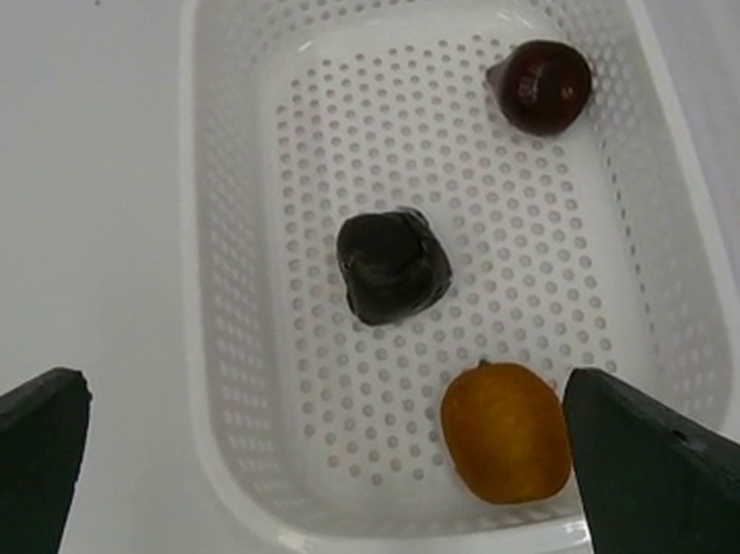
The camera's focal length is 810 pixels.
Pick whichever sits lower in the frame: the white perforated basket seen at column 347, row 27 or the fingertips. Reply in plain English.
The fingertips are lower in the frame.
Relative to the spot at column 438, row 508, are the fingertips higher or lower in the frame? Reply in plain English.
In the frame, the fingertips appear higher than the spot at column 438, row 508.
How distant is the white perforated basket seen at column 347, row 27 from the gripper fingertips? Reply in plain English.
The white perforated basket seen at column 347, row 27 is located 40.6 cm from the end effector's fingertips.
